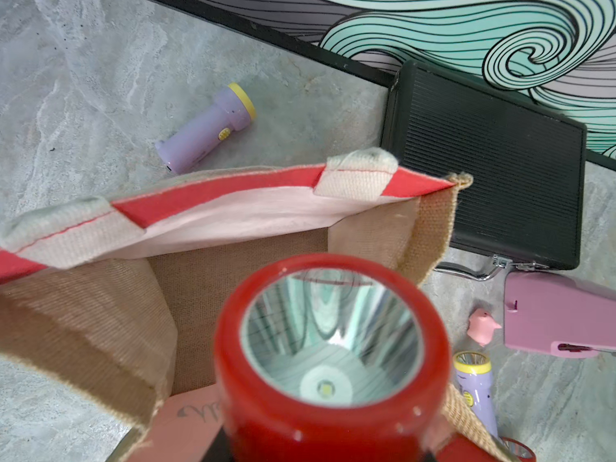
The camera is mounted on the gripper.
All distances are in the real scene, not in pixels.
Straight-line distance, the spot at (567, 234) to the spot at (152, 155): 55.9 centimetres.
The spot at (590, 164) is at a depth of 46.4 centimetres.
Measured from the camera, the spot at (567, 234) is 36.4 centimetres away.
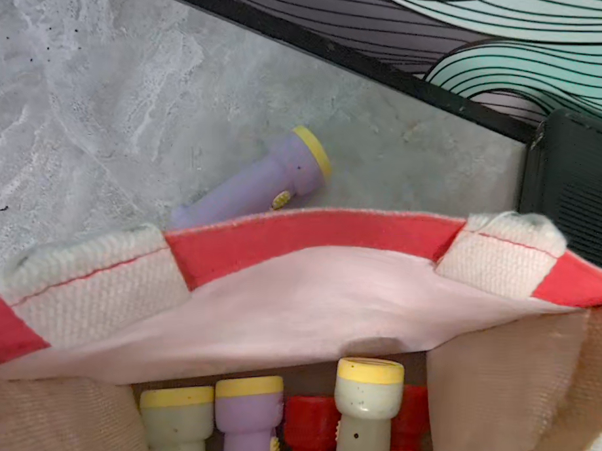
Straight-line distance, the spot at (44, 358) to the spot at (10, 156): 27.7 centimetres.
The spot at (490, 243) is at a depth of 14.3 centimetres.
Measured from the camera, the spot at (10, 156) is 39.9 centimetres away.
